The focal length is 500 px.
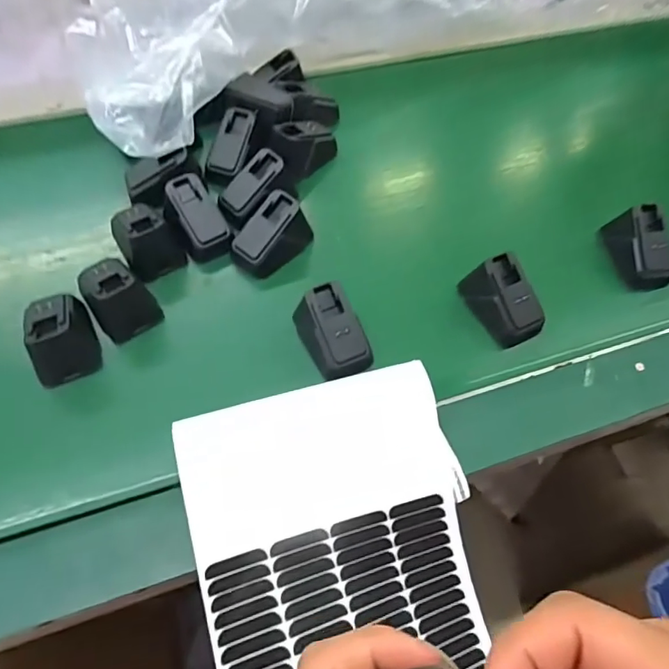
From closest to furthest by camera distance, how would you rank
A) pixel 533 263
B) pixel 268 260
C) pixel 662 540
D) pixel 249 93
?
pixel 268 260
pixel 249 93
pixel 662 540
pixel 533 263

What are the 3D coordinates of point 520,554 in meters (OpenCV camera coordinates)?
(0.361, 0.427, 0.975)

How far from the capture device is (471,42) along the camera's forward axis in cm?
60.7

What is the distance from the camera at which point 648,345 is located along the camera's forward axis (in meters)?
0.388

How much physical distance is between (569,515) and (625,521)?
11.3cm

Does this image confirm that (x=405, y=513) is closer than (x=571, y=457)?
Yes

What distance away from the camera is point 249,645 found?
286 mm

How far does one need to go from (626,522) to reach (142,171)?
1080 millimetres

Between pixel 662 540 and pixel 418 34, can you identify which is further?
pixel 662 540

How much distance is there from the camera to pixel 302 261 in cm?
44.1

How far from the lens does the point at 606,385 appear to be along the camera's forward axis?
1.270ft

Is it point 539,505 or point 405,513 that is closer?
point 405,513

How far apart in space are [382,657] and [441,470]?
179 millimetres

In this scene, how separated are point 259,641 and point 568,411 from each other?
0.905 ft

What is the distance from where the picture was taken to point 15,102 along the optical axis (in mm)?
595

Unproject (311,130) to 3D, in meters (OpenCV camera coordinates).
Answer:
(-0.022, -0.193, 0.476)

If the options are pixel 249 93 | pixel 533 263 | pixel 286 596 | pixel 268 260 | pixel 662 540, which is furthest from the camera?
pixel 533 263

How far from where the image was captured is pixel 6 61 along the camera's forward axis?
22.97 inches

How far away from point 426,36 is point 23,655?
80.4 cm

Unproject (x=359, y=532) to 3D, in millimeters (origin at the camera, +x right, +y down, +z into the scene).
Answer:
(16, 126, 321)

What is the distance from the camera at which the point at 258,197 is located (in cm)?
43.4

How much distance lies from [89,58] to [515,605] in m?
1.060

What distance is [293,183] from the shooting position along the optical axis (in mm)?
475
